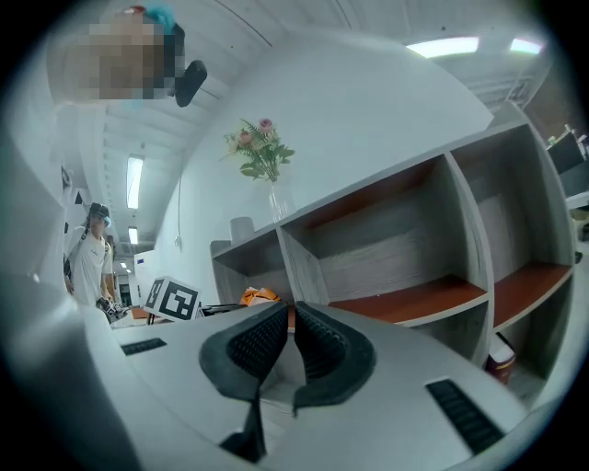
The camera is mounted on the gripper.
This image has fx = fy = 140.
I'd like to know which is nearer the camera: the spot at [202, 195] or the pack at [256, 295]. the pack at [256, 295]
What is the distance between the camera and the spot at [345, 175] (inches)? about 13.3 in
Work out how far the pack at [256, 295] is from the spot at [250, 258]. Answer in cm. about 13.1 cm
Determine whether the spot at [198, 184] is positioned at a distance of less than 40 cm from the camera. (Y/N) N
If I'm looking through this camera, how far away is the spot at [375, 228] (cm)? about 29.2 cm
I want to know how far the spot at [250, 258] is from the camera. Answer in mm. about 441 mm
